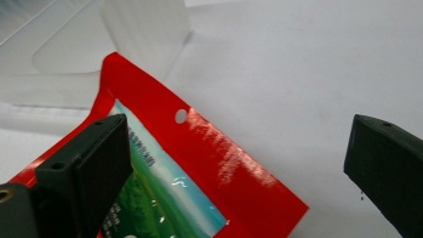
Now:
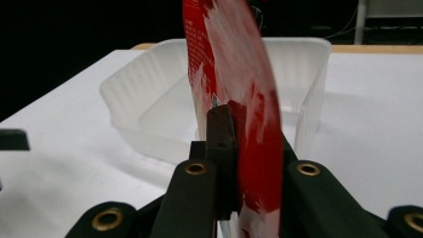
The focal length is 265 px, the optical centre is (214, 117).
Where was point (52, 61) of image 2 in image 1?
out of view
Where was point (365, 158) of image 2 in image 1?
[227, 57]
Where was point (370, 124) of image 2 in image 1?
[239, 25]
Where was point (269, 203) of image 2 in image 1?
on the gripper
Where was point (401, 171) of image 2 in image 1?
[257, 61]
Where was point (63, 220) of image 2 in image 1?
out of view
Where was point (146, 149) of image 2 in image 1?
[14, 98]
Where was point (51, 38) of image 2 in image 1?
out of view
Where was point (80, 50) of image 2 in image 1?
out of view
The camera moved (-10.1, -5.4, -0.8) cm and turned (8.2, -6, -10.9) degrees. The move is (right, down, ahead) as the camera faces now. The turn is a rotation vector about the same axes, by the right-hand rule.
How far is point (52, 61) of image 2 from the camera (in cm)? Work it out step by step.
Match in image 1: out of view, so can't triangulate
Depth by eye ≈ 103.0 cm
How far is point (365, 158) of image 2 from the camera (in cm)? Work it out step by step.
Match in image 1: (227, 57)
Lens distortion: small
Without the rotation = (227, 57) rotated by (-8.2, 6, 10.9) degrees = (262, 101)
Parallax in x = 262 - 365 = -103 px
Pixels from centre = 262 - 214 = 48 px
Depth = (focal length · move right - pixels from centre · move ahead) / parallax = (265 · (-10.1) - 48 · (-0.8)) / (-103) = (-2676.5 - (-38.4)) / (-103) = -2638.1 / (-103) = 25.6 cm
